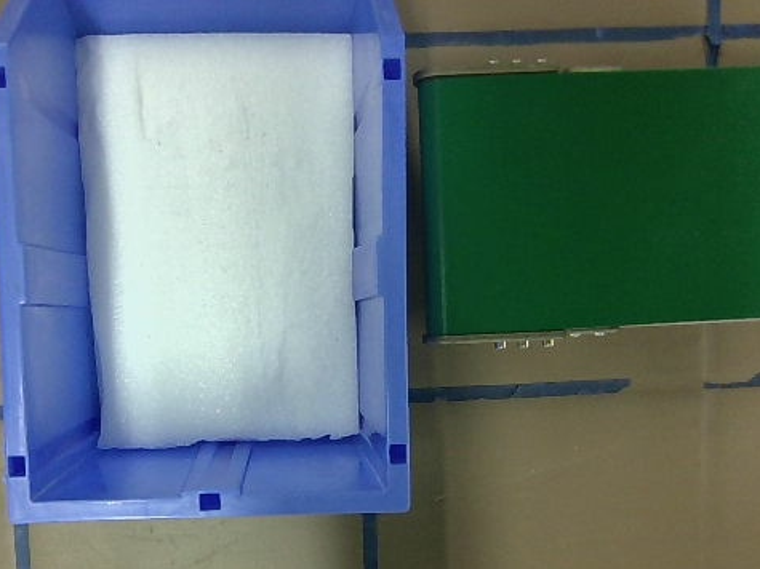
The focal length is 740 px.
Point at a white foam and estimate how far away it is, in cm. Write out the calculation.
Location: (215, 133)
Edges: (213, 34), (221, 438)
Size in pixels = √((221 − 213)² + (438 − 34)²) = 404 px
Physical size ≈ 25.4 cm
Depth = focal length × physical size / size in pixels = 740 × 25.4 / 404 = 46.5 cm
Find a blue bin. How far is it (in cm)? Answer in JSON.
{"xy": [61, 480], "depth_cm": 40.7}
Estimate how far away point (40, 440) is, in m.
0.390
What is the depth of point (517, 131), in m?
0.431
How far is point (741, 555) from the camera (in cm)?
52.9
